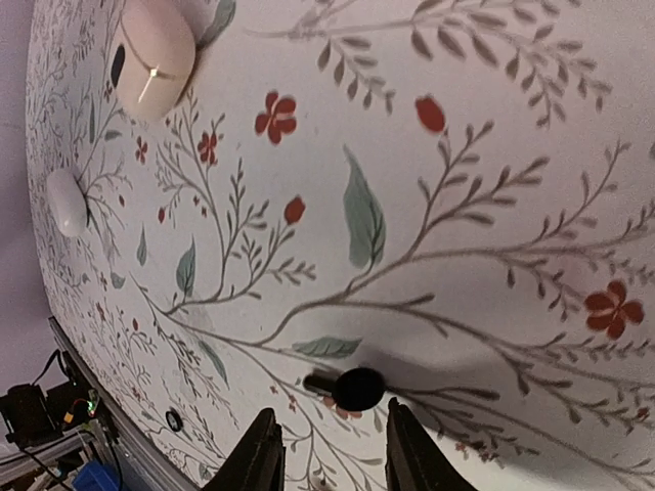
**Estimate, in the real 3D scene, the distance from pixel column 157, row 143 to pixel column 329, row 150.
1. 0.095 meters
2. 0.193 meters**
1

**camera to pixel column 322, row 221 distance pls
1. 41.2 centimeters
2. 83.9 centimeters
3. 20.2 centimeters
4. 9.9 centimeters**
4

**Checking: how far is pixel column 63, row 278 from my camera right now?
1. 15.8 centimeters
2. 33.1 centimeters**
2

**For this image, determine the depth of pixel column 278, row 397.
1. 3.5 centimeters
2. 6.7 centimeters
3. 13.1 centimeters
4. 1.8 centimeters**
3

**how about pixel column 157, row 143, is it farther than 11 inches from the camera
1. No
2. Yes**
1

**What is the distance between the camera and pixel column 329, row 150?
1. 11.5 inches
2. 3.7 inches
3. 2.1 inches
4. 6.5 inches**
2

